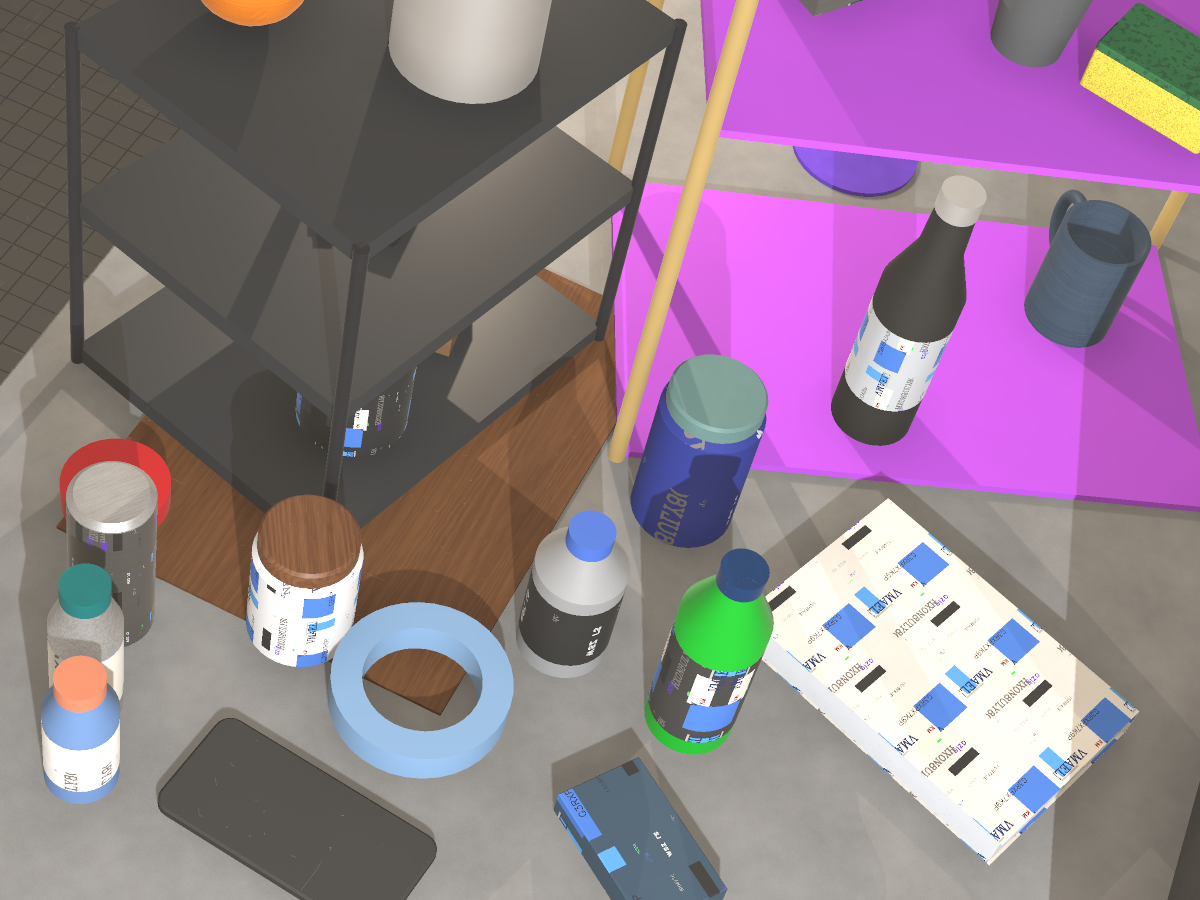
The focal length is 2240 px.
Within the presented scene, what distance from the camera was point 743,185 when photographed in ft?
5.802

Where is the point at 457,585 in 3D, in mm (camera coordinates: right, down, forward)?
(-94, 90, 1485)

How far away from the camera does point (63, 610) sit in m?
1.297

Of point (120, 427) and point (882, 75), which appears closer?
point (882, 75)

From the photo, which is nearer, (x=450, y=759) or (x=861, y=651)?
(x=450, y=759)

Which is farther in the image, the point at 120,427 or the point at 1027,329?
the point at 1027,329

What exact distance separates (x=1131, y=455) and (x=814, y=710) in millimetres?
350

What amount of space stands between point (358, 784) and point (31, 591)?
24.7cm

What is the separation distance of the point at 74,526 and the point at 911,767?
545 mm

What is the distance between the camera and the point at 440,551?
150.0 cm

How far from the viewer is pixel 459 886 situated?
1354mm

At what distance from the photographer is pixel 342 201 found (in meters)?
1.264

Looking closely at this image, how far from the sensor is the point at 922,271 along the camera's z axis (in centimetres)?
149.4

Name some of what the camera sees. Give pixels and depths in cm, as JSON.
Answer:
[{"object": "can", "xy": [117, 536], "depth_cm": 131.5}, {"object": "phone", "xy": [293, 820], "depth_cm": 135.3}]

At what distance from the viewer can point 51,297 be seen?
8.424ft

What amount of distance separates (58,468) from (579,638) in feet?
1.213

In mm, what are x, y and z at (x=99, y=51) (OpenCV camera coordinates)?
(-292, -232, 1308)

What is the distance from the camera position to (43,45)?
2.814 meters
